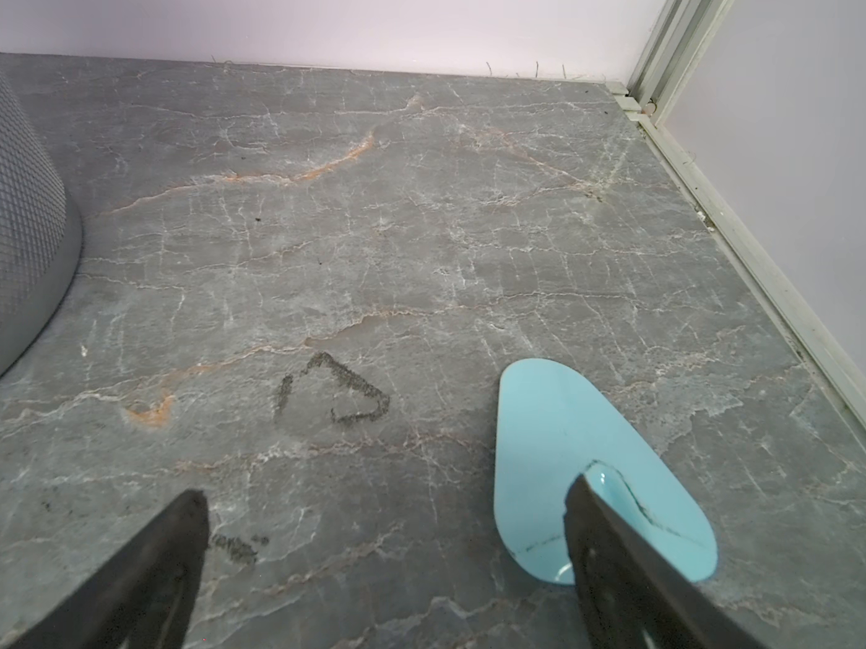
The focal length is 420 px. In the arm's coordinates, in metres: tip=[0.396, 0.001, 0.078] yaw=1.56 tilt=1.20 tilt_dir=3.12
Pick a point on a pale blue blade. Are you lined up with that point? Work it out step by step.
Pale blue blade: at (562, 435)
Spot straight below the gripper: (376, 572)
Error right in the picture ≈ 0.071 m
Error up in the picture ≈ 0.039 m
Picture right, in the arm's axes = (cos(yaw), sin(yaw)) = (cos(1.56), sin(1.56)) = (0.011, 1.000)
Picture up, in the arm's axes = (-sin(yaw), cos(yaw)) = (-1.000, 0.011)
Move = error right × picture right + error up × picture up = 0.071 × (0.011, 1.000) + 0.039 × (-1.000, 0.011) = (-0.038, 0.071) m
Target = tip + move = (0.396, 0.001) + (-0.038, 0.071) = (0.358, 0.072) m
Distance to move = √((-0.038)² + 0.071²) = 0.081 m
Lined up (within 0.02 m)? 0.081 ≥ 0.02, so no
